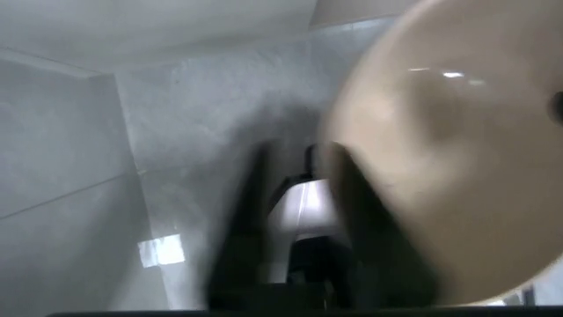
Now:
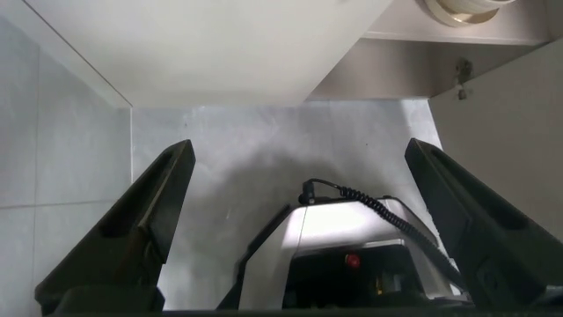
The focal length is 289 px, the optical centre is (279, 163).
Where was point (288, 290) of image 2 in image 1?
[293, 272]
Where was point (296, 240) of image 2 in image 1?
[295, 222]
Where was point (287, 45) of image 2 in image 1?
out of view
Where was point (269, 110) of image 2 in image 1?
[273, 48]
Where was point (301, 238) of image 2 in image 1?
[301, 218]
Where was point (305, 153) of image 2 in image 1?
[322, 98]
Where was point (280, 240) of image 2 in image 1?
[279, 223]
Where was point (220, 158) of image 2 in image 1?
[221, 115]
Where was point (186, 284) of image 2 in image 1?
[205, 249]
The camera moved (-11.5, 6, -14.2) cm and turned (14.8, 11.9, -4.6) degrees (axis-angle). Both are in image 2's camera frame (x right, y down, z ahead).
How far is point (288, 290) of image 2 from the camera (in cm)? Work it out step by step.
Match in image 1: (293, 272)
Lens distortion: small
With the camera's turn undone = (293, 272) rotated by (-14.8, -11.9, 4.6) degrees = (216, 370)
Disparity in y = 370 − 290 = 80 px
Pixels from centre = 370 − 163 = 207 px
Depth = (focal length × move down − pixels from centre × move ahead) ÷ disparity = (289 × 6 − 207 × (-14.2)) ÷ 80 = (1734 − (-2939.4)) ÷ 80 = 4673.4 ÷ 80 = 58.4 cm
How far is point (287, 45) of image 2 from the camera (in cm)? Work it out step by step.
Match in image 1: out of view, so can't triangulate
Estimated depth ≈ 42.8 cm
